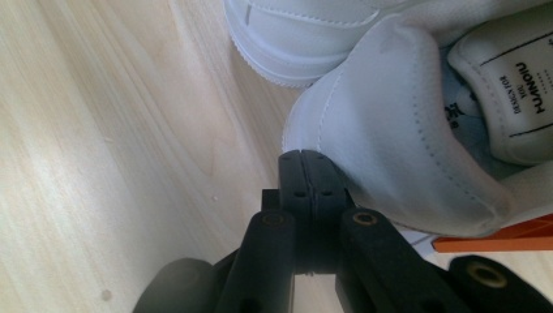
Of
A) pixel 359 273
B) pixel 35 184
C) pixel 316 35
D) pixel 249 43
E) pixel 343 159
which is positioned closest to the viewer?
pixel 359 273

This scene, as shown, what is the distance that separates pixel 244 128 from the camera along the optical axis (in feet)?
0.586

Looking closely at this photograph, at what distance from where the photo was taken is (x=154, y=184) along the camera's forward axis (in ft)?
0.566

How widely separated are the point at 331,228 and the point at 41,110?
18.8cm

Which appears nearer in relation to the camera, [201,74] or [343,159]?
[343,159]

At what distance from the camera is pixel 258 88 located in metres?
0.181

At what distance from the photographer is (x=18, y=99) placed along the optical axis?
0.170 meters

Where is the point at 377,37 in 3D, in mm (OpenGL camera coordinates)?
(28, 33, -78)

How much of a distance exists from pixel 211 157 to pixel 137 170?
0.046m

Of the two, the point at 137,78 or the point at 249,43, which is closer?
the point at 249,43

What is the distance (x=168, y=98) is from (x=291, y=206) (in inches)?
5.13

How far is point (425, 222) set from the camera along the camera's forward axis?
0.076 metres

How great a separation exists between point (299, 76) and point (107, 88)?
12.0 cm

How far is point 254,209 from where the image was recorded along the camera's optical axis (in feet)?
0.578

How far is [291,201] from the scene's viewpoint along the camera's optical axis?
0.080 metres

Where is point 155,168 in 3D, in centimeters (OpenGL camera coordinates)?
(-7.4, -0.8, -17.3)

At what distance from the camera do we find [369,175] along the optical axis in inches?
3.29

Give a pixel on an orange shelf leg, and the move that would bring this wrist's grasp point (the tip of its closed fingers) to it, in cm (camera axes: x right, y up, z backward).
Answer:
(496,241), offset (9.0, -3.2, -1.3)
